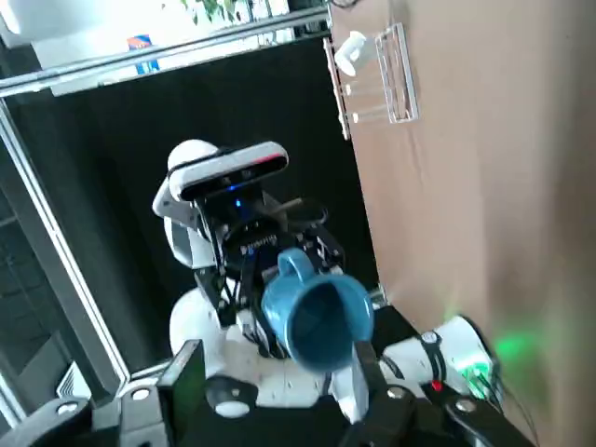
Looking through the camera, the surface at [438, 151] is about 85.7 cm away.
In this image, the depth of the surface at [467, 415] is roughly 9.2 cm.
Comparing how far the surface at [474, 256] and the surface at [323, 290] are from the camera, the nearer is the surface at [323, 290].
